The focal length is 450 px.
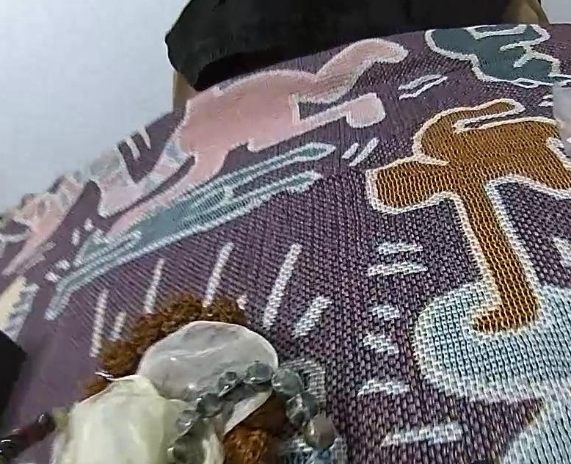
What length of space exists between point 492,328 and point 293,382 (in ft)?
0.237

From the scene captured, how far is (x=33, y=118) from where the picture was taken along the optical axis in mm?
1666

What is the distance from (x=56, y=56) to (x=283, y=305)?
1.785 metres

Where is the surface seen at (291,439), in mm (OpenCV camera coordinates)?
(1, 70, 143)

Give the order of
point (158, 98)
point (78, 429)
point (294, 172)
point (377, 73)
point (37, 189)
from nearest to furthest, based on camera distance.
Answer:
point (78, 429) < point (294, 172) < point (377, 73) < point (158, 98) < point (37, 189)

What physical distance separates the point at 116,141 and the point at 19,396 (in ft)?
5.479

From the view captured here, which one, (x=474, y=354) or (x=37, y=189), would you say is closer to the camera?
(x=474, y=354)

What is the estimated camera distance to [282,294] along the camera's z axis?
20.5 cm

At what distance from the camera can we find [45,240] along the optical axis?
44.4 cm

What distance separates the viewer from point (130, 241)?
12.74 inches

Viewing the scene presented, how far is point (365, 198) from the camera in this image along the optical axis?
0.777ft

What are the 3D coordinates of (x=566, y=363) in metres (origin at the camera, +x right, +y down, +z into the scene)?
(0.091, 0.039, 0.121)

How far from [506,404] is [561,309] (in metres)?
0.044

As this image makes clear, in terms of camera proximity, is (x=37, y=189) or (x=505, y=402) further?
(x=37, y=189)

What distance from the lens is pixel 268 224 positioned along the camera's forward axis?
0.840 feet

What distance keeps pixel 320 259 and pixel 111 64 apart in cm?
167.1

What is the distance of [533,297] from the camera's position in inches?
5.77

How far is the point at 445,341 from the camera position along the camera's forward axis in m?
0.148

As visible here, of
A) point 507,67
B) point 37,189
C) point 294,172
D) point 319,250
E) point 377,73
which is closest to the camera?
point 319,250

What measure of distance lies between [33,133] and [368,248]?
1.931 meters

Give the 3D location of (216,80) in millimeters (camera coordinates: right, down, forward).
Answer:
(-95, -204, 575)

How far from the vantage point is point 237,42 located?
0.545 meters
